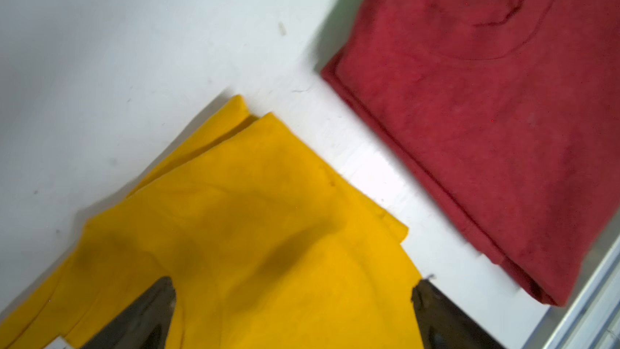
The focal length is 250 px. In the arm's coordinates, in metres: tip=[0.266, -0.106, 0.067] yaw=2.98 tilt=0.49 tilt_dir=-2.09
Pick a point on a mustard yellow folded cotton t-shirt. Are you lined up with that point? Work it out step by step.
Mustard yellow folded cotton t-shirt: at (254, 232)
Where the gripper would land: (283, 245)
Offset right in the picture ~ -0.016 m
Offset up in the picture ~ 0.009 m
Picture right, in the arm's axes = (cos(yaw), sin(yaw)) = (cos(2.98), sin(2.98)) = (-0.987, 0.161)
Picture up, in the arm's axes = (-sin(yaw), cos(yaw)) = (-0.161, -0.987)
Move = offset right * picture right + offset up * picture up = -0.016 * (-0.987, 0.161) + 0.009 * (-0.161, -0.987) = (0.014, -0.011) m
Goal = tip + move = (0.266, -0.106) + (0.014, -0.011) = (0.280, -0.117) m
Distance to move = sqrt(0.014**2 + (-0.011)**2) = 0.018 m
Lined up (within 0.02 m)? 0.018 < 0.02, so yes
